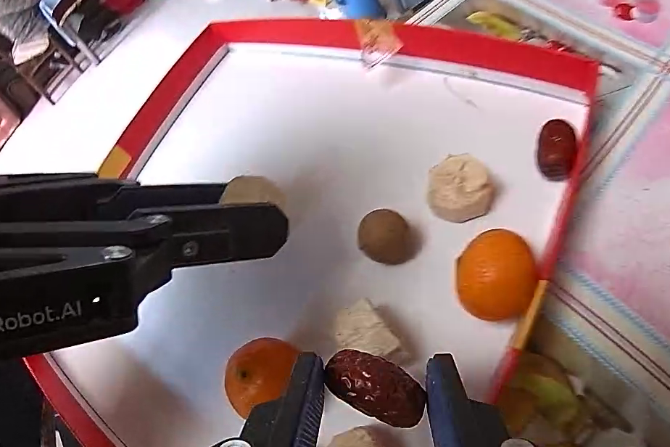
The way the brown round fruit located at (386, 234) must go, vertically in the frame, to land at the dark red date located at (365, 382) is down.
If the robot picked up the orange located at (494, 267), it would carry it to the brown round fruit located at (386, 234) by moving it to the left in the frame.
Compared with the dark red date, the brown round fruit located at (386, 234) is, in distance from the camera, farther.
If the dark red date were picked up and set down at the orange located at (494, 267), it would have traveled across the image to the right.
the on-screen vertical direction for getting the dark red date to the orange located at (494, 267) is up
